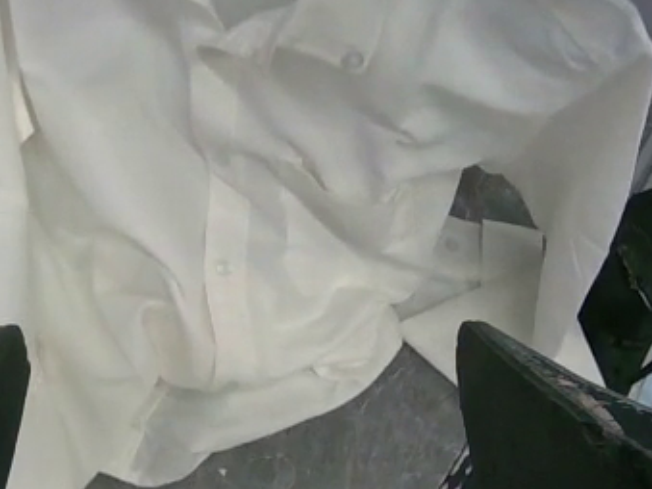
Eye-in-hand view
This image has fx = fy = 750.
- How far away from the viewer does the spot at pixel (372,393) sit?
- It's about 55.3 centimetres away.
- The spot at pixel (622,434) and the spot at pixel (339,426): which of them is farther from the lens?
- The spot at pixel (339,426) is further away.
- How much further from the lens than the spot at pixel (326,422) is the spot at pixel (531,237)?
- My estimate is 12.5 centimetres.
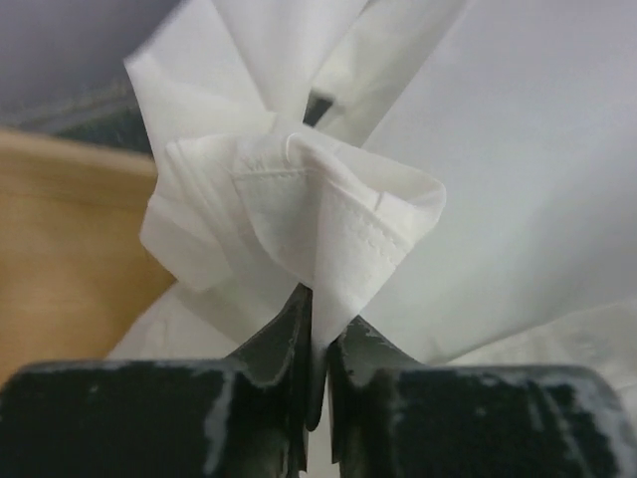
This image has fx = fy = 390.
- How far away from the viewer does the spot at pixel (408,145) sit?
- It's about 17.0 centimetres away.
- The spot at pixel (438,334) and the spot at pixel (345,329): which of them is farther from the lens?
- The spot at pixel (438,334) is further away.
- How much further from the lens than the spot at pixel (340,236) is the spot at pixel (155,117)?
- My estimate is 7.0 centimetres.
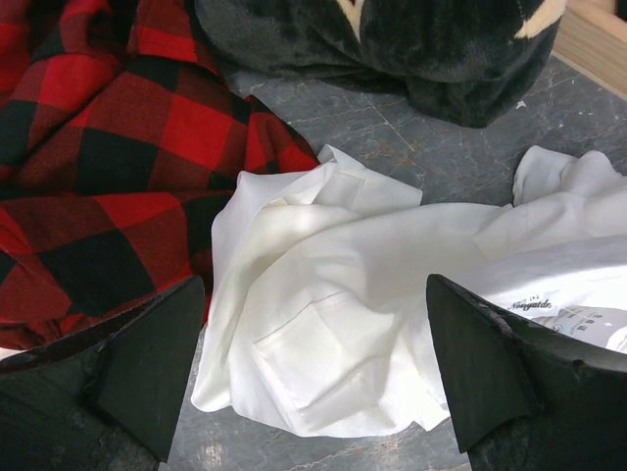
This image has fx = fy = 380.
- How far away from the viewer does the spot at pixel (351,426) sit?
- It's about 24.4 centimetres away.
- The spot at pixel (301,398) and the spot at pixel (400,235): which of them is farther from the lens?
- The spot at pixel (400,235) is further away.
- How much further from the lens than the spot at pixel (67,280) is the spot at pixel (601,337)?
- My estimate is 4.5 centimetres.
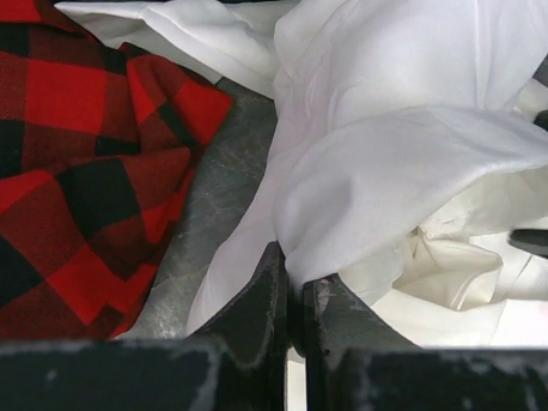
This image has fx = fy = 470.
- How far away from the viewer does the spot at pixel (122,28) sit?
- It's about 32.0 centimetres away.
- The spot at pixel (83,14) and the spot at pixel (311,248): which of them is farther from the lens?
- The spot at pixel (83,14) is further away.
- How much further from the lens than the spot at pixel (361,54) is the spot at pixel (162,73)?
- My estimate is 10.3 centimetres.
